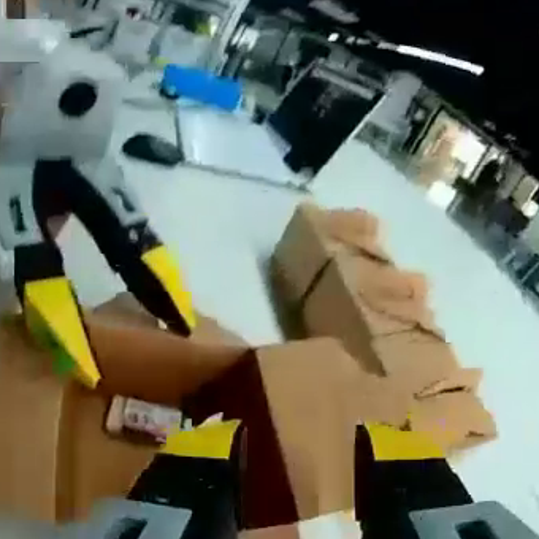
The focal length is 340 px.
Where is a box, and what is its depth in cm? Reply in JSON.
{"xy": [319, 233], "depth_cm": 28.6}
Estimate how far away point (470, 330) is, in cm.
44.6
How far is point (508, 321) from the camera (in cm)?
55.7
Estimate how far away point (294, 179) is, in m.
0.51
